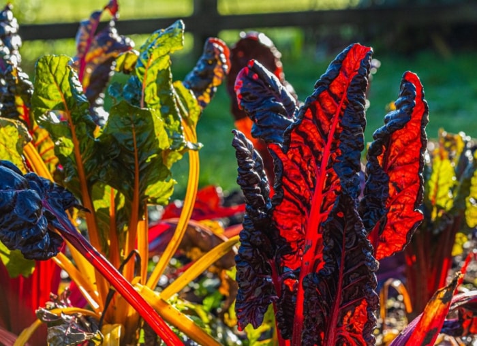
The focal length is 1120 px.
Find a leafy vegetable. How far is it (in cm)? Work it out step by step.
Position in the image: (322, 199)
Opposite edges: (302, 342), (347, 48)
Apparent size = sqrt((347 - 302)**2 + (342 - 48)**2) = 297 px
Real size ~ 30.9 cm
Distance = focal length * real size / apparent size = 1120 * 30.9 / 297 = 116.5 cm
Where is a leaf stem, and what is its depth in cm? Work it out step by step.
Position in the image: (184, 212)
Opposite edges: (151, 289), (195, 131)
Apparent size = sqrt((195 - 151)**2 + (289 - 131)**2) = 164 px
Real size ~ 20.3 cm
Distance = focal length * real size / apparent size = 1120 * 20.3 / 164 = 138.6 cm
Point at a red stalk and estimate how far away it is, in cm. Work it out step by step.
Position in the image: (115, 279)
Opposite edges: (43, 201), (176, 344)
Apparent size = sqrt((176 - 43)**2 + (344 - 201)**2) = 195 px
Real size ~ 20.5 cm
Distance = focal length * real size / apparent size = 1120 * 20.5 / 195 = 117.7 cm
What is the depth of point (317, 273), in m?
1.149
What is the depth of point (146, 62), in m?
1.315
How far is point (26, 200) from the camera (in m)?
1.147
